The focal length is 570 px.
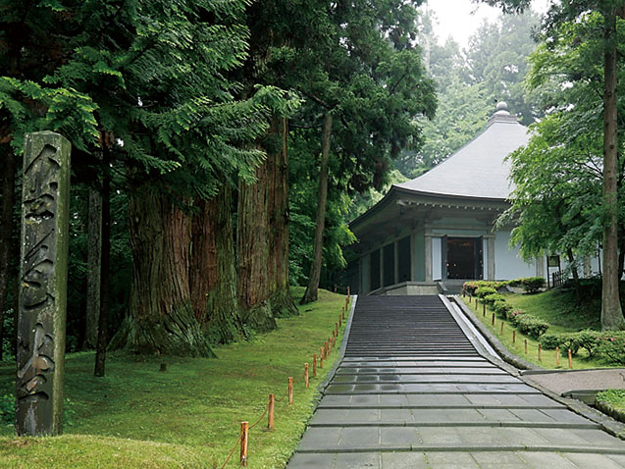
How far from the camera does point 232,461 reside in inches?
215

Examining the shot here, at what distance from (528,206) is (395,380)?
31.9 feet

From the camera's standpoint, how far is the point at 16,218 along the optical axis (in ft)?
53.5

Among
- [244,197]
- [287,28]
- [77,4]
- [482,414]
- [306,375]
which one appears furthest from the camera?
[244,197]

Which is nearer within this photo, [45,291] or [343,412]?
[45,291]

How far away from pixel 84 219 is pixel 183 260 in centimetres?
953

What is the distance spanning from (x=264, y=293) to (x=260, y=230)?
6.55ft

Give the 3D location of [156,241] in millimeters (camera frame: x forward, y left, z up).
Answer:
(10862, 2988, -141)

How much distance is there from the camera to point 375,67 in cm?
2209

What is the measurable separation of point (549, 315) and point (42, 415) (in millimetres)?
17302

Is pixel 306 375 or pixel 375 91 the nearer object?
pixel 306 375

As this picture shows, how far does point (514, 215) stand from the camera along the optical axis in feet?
85.7

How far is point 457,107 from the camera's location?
51.4 m

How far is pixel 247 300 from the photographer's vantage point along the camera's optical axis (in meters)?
17.2

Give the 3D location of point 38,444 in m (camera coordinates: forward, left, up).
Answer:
(4.13, 2.00, -1.53)

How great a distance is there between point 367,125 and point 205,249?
9037mm

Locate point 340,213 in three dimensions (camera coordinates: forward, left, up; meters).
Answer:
(28.55, -1.43, 1.06)

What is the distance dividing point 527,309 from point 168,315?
44.9ft

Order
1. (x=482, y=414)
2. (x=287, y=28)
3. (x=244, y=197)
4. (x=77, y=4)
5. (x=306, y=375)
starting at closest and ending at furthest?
(x=77, y=4), (x=482, y=414), (x=306, y=375), (x=287, y=28), (x=244, y=197)

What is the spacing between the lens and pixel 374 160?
22514 millimetres

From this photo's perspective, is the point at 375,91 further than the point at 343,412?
Yes

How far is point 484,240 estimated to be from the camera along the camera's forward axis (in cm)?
2706

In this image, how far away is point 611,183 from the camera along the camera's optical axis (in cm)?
1500
